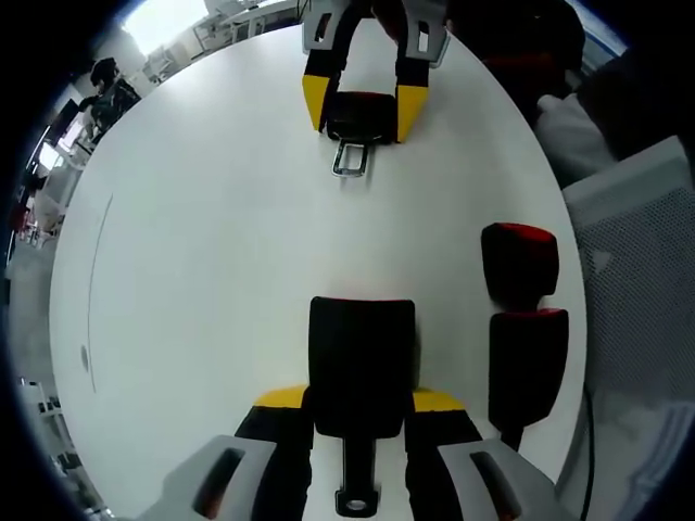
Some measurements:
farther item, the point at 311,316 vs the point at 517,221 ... The point at 517,221
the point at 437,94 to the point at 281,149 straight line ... 16 cm
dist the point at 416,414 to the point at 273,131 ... 22 cm
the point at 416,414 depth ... 8 cm
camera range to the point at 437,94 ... 17 cm
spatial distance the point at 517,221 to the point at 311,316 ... 16 cm
